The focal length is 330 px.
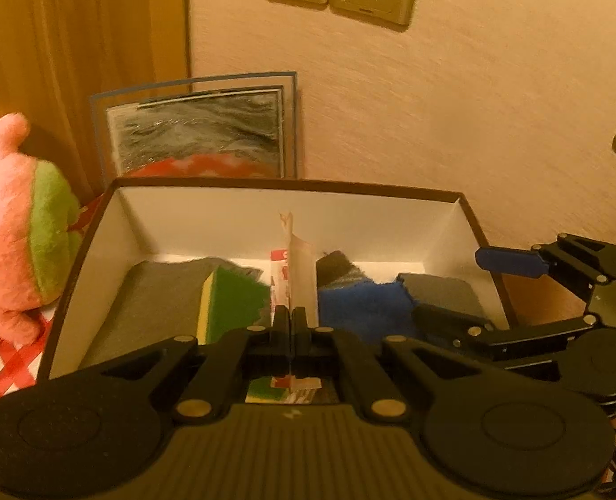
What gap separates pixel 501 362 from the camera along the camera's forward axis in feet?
0.413

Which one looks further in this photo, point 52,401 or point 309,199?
point 309,199

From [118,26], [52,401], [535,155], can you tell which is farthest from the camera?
[118,26]

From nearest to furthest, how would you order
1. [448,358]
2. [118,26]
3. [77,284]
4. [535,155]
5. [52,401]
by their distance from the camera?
[52,401], [448,358], [77,284], [535,155], [118,26]

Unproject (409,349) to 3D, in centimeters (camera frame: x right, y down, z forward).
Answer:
(2.9, 2.9, 9.0)

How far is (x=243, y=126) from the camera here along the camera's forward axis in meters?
0.321

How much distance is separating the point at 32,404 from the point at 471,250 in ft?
1.036

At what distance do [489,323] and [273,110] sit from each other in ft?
0.930

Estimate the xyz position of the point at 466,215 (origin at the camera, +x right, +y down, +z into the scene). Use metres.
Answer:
(0.151, -0.031, 0.290)

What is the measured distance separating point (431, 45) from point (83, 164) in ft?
1.372

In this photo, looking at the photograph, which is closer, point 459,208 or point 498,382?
point 498,382

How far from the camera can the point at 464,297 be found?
0.870 ft

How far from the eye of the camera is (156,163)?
30.5 cm

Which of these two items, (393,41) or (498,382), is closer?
(498,382)

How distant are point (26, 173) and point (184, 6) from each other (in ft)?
0.978

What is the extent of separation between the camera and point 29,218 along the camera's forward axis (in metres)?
0.217

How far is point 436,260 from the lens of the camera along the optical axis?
1.129 feet

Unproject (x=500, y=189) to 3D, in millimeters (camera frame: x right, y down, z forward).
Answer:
(188, -56, 282)

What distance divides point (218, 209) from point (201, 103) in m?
0.110

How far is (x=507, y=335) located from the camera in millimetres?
132

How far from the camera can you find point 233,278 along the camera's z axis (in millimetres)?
282

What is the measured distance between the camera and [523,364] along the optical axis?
114mm
